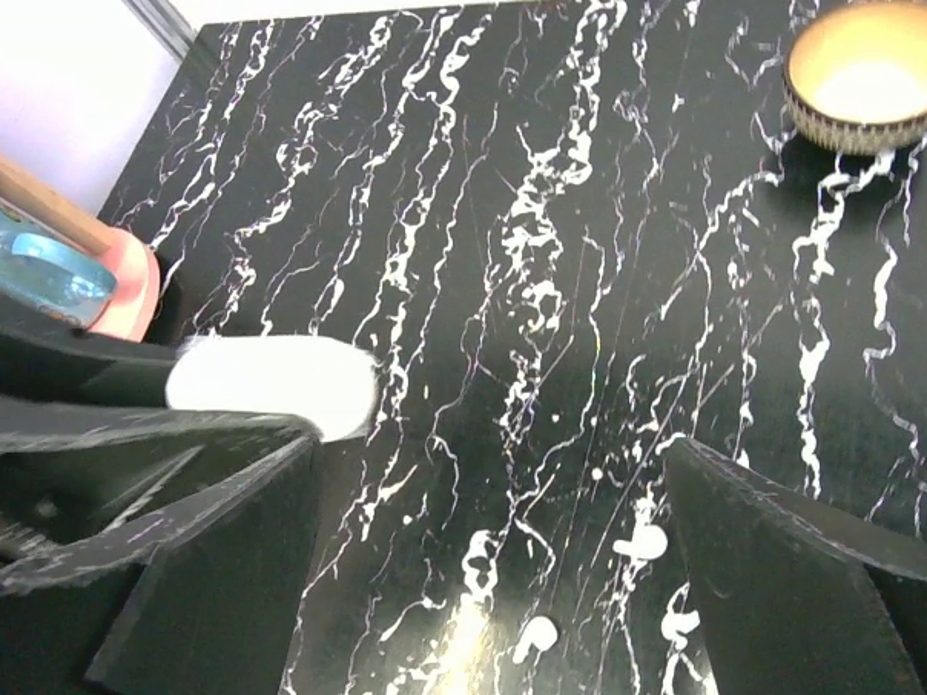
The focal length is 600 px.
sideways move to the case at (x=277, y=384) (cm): left: 7
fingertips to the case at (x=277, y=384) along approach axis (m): 0.04
